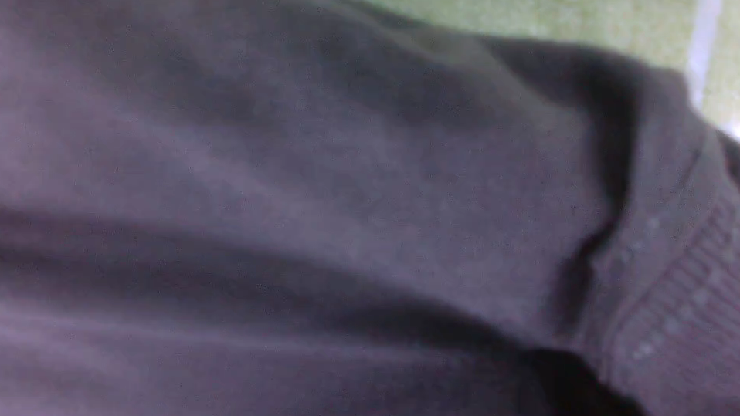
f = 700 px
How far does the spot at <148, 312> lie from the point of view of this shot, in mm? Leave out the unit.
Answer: 115
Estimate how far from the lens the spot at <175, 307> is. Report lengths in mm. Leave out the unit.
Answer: 115
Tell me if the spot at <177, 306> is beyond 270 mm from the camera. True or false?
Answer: False.
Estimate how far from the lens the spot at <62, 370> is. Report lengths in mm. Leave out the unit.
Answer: 120
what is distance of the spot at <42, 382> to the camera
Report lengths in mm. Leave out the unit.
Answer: 120
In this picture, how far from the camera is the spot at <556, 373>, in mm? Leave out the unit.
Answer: 101
